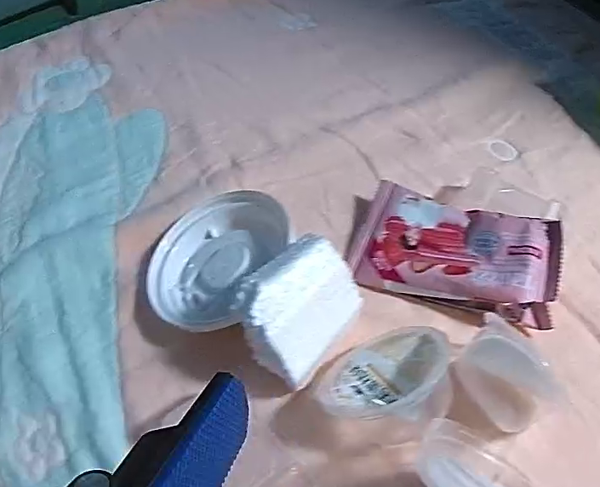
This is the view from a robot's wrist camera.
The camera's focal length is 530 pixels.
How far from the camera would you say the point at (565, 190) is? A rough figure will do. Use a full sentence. The point at (565, 190) has a depth from the camera of 38 centimetres.
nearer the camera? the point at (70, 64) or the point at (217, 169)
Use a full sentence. Of the point at (70, 64) and the point at (217, 169), nearest the camera position is the point at (217, 169).
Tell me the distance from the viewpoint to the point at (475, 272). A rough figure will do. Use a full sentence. From where the picture was taken, the point at (475, 272) is about 30 centimetres away.
